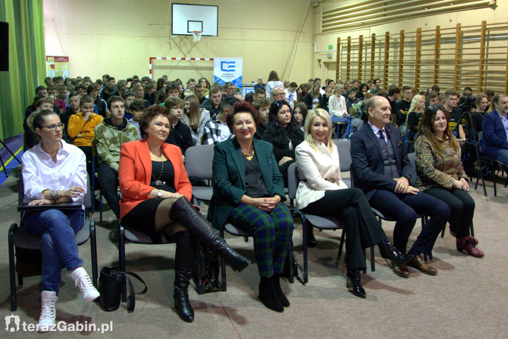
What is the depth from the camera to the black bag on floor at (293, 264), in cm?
281.6
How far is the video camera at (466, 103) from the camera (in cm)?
525.0
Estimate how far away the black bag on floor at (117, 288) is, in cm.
231.1
